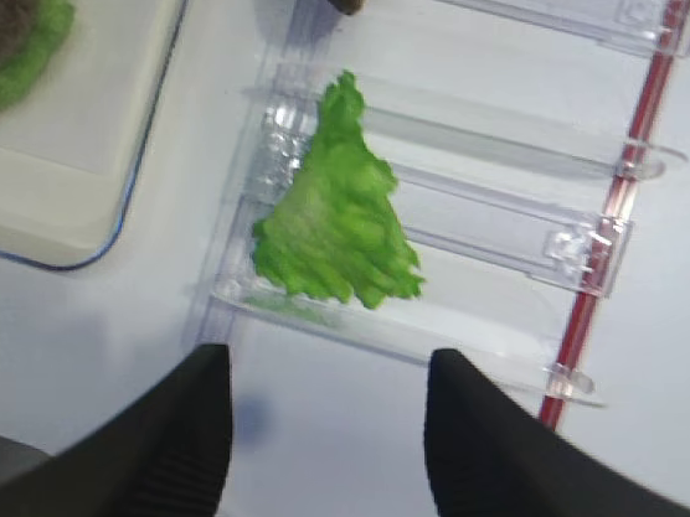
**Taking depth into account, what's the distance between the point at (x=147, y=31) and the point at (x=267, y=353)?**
171 millimetres

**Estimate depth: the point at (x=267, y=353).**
304 millimetres

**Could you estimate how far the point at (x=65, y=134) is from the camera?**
303 millimetres

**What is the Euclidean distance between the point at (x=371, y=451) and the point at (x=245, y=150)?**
163 millimetres

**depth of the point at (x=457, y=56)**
299 millimetres

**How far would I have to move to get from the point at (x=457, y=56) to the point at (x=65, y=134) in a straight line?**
199 millimetres

